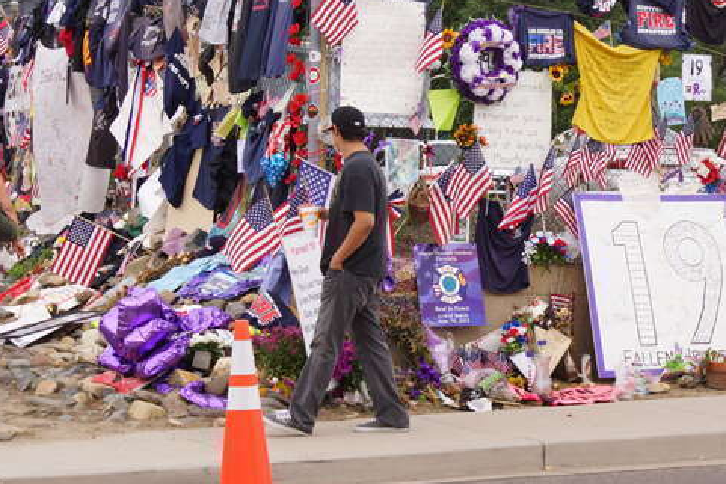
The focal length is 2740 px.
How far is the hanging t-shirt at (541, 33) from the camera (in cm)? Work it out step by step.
Edge pixels: (510, 23), (573, 23)
Real size: about 39.3 cm
Size in pixels = 573 - 510 = 63 px
Depth = focal length * real size / size in pixels = 2740 * 39.3 / 63 = 1709.2 cm
